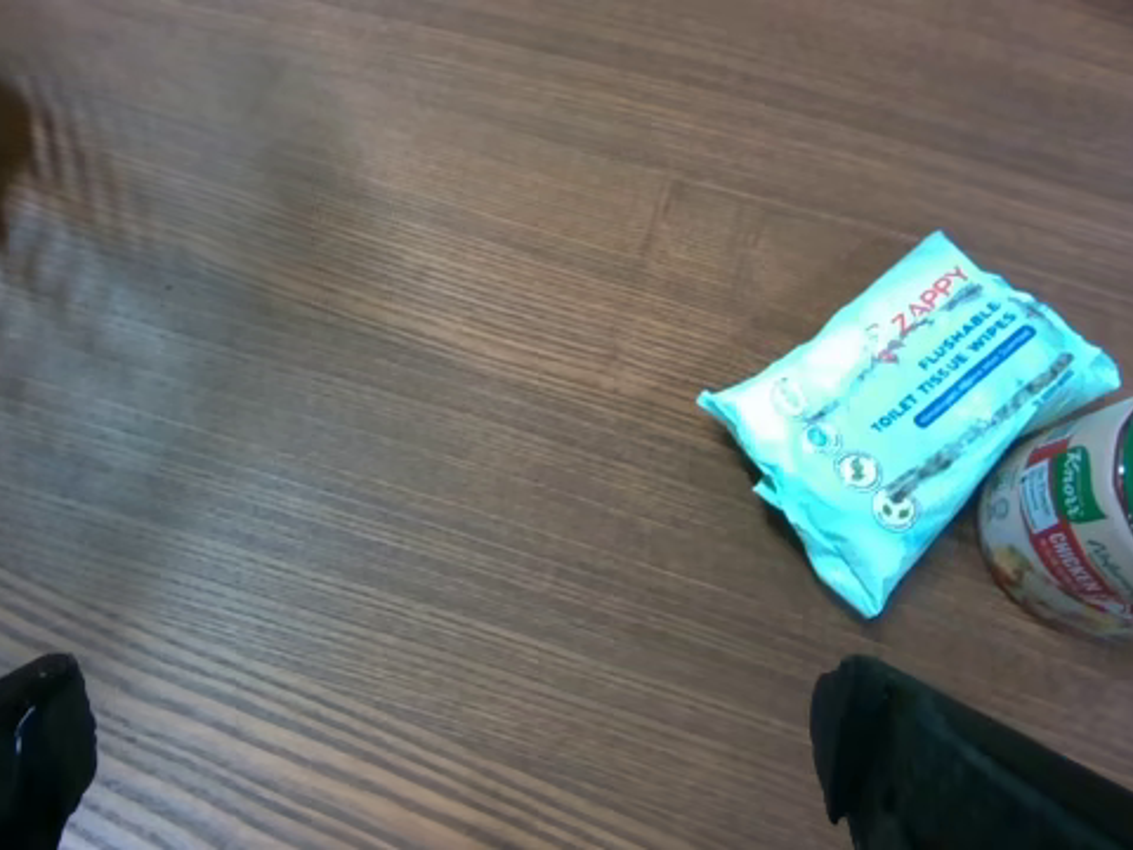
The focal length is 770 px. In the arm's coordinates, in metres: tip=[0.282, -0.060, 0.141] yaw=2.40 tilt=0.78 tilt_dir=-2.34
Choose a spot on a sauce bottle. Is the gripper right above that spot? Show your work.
Sauce bottle: at (1101, 497)
Spot straight below the gripper: (447, 692)
Gap right in the image ≈ 0.176 m
Gap up in the image ≈ 0.050 m
Image right, in the arm's axes = (cos(yaw), sin(yaw)) = (cos(2.40), sin(2.40)) = (-0.737, 0.675)
Image up, in the arm's axes = (-sin(yaw), cos(yaw)) = (-0.675, -0.737)
Move = gap right * image right + gap up * image up = 0.176 * (-0.737, 0.675) + 0.050 * (-0.675, -0.737) = (-0.163, 0.082) m
Target = tip + move = (0.282, -0.060) + (-0.163, 0.082) = (0.119, 0.022) m
Distance to move = sqrt((-0.163)^2 + 0.082^2) = 0.182 m
Lined up (within 0.02 m)? 0.182 >= 0.02, so no
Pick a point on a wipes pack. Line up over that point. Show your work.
Wipes pack: at (874, 423)
Spot straight below the gripper: (447, 692)
Gap right in the image ≈ 0.135 m
Gap up in the image ≈ 0.082 m
Image right, in the arm's axes = (cos(yaw), sin(yaw)) = (cos(2.40), sin(2.40)) = (-0.737, 0.675)
Image up, in the arm's axes = (-sin(yaw), cos(yaw)) = (-0.675, -0.737)
Move = gap right * image right + gap up * image up = 0.135 * (-0.737, 0.675) + 0.082 * (-0.675, -0.737) = (-0.155, 0.031) m
Target = tip + move = (0.282, -0.060) + (-0.155, 0.031) = (0.127, -0.029) m
Distance to move = sqrt((-0.155)^2 + 0.031^2) = 0.158 m
Lined up before moving (within 0.02 m)? 0.158 >= 0.02, so no
